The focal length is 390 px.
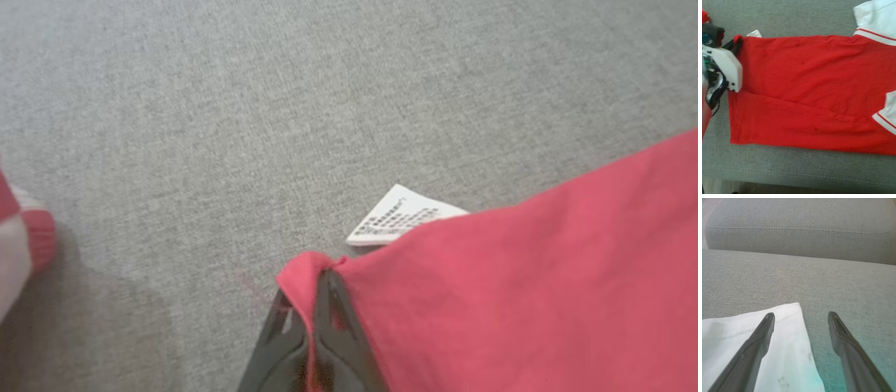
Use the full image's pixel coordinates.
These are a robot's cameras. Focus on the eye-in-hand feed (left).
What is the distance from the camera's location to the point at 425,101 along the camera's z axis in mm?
139

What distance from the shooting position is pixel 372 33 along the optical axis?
0.16 m

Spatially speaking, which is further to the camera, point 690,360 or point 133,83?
point 133,83

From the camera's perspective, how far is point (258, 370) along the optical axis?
0.07 meters

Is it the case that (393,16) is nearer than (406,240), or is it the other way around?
(406,240)

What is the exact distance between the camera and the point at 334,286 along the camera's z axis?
0.304 feet

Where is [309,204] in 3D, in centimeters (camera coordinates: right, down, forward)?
(-1.2, 0.3, 11.9)

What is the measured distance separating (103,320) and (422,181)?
0.10 meters

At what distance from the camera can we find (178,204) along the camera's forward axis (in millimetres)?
118

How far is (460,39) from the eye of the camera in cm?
15.6

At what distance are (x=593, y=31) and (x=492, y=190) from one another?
8.4 centimetres

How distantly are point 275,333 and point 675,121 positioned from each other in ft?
0.47

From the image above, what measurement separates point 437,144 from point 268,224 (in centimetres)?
5.9

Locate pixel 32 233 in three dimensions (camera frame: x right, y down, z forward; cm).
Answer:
(-8.5, 0.9, 9.6)

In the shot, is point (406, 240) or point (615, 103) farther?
point (615, 103)

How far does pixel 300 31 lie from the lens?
16.0 cm

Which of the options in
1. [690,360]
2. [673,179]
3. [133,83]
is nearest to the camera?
[690,360]

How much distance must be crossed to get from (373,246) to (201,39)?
0.365 feet

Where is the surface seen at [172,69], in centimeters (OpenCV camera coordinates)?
(-6.7, -4.8, 15.0)

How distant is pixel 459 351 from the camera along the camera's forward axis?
96 mm

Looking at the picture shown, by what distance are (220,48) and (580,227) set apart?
0.14 meters

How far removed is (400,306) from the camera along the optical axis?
10.2 cm

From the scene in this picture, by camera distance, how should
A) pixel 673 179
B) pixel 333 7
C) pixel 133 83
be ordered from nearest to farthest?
pixel 673 179, pixel 133 83, pixel 333 7
